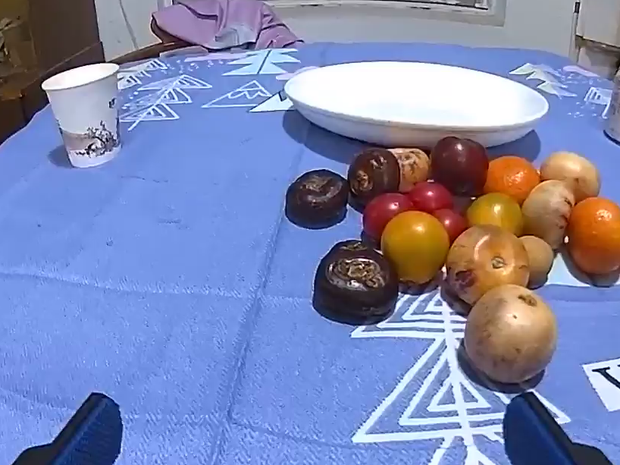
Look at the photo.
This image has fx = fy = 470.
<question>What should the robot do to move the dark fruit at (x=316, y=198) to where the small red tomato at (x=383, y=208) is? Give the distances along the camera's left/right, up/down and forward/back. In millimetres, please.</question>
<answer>40 to the right, then 9 down, then 20 back</answer>
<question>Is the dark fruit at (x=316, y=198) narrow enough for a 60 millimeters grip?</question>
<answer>yes</answer>
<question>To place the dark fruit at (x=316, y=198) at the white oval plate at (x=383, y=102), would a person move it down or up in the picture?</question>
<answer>up</answer>
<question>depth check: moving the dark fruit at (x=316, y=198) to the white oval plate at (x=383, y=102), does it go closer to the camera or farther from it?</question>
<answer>farther</answer>
